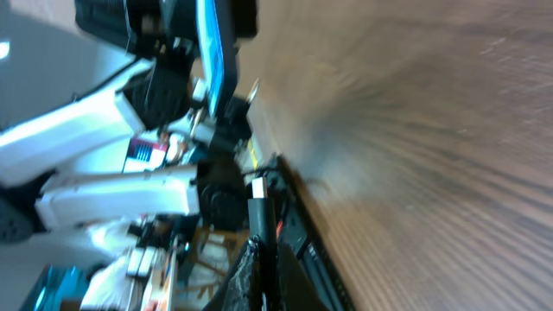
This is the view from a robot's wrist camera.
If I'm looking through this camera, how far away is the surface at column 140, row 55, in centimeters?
around 28.9 centimeters

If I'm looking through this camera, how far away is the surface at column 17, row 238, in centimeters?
around 35.1 centimeters

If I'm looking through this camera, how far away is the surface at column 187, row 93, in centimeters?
around 30.0 centimeters

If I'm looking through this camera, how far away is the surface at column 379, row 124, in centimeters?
around 34.5 centimeters

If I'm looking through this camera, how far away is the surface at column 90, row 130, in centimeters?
around 31.2 centimeters

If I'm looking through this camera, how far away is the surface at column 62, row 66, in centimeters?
around 300.9 centimeters

